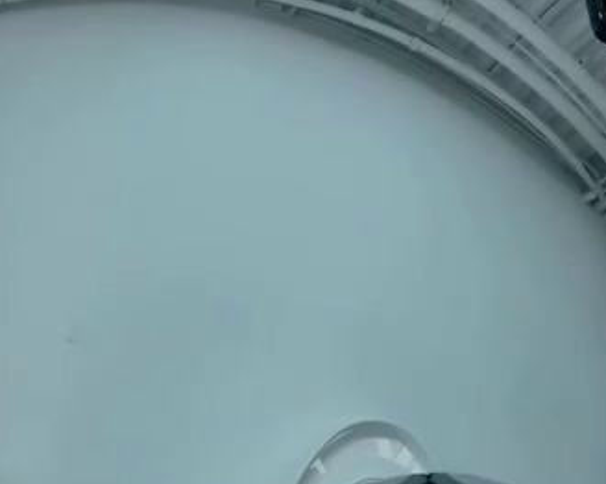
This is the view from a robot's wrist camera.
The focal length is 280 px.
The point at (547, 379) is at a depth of 62.9 cm.
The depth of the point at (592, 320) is 80.4 cm.
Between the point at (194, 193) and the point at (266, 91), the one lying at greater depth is the point at (266, 91).
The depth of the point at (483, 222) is 92.2 cm.
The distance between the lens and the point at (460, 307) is 72.4 cm.
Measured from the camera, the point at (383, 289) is 72.0 cm away.
